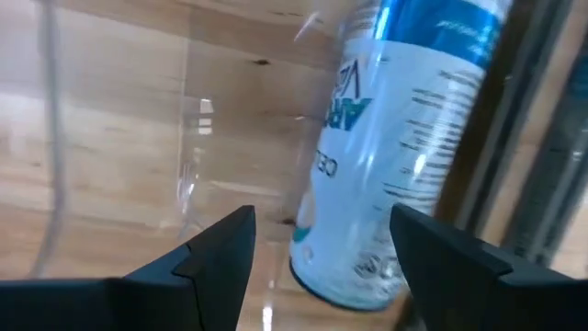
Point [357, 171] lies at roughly 5 inches from the camera.
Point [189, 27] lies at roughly 6 inches from the camera.
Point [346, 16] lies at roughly 6 inches from the camera.
